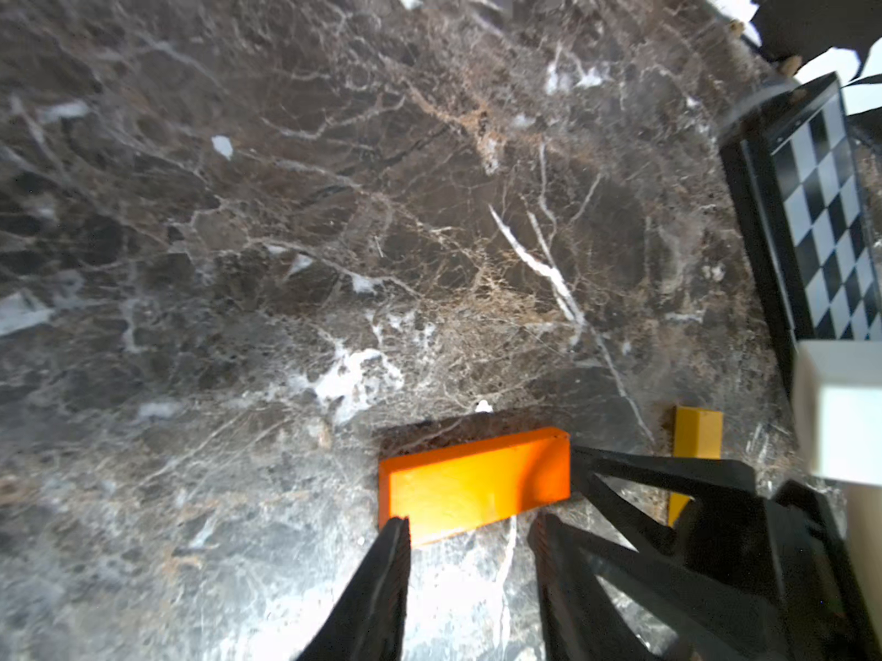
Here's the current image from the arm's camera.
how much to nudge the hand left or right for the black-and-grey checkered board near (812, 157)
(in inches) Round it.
10 in to the right
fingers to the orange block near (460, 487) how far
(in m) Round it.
0.05 m
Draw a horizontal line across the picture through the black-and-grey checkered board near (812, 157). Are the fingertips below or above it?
below
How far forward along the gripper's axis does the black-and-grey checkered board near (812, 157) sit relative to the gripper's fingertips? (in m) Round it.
0.23 m
